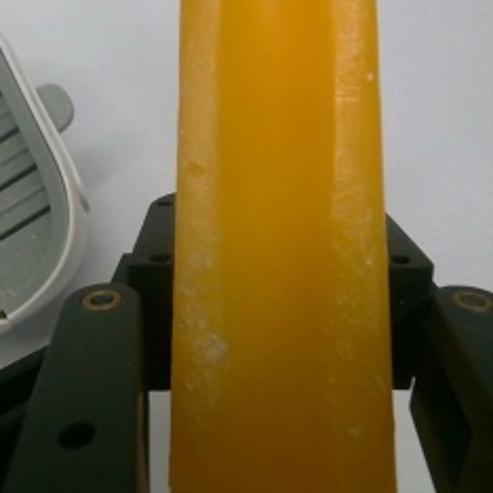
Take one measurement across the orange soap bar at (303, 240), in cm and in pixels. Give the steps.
Physical size ≈ 3.4 cm
Edge pixels: (175, 240), (386, 240)
Size in pixels = 386 - 175 = 211 px
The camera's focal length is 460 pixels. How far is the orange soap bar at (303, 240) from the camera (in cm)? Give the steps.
Distance = focal length · physical size / size in pixels = 460 · 3.4 / 211 = 7.4 cm
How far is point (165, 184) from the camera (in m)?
0.21
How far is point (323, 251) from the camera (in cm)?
7.2
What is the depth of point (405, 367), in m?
0.08
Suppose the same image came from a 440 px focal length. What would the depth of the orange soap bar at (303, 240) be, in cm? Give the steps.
Distance = focal length · physical size / size in pixels = 440 · 3.4 / 211 = 7.1 cm
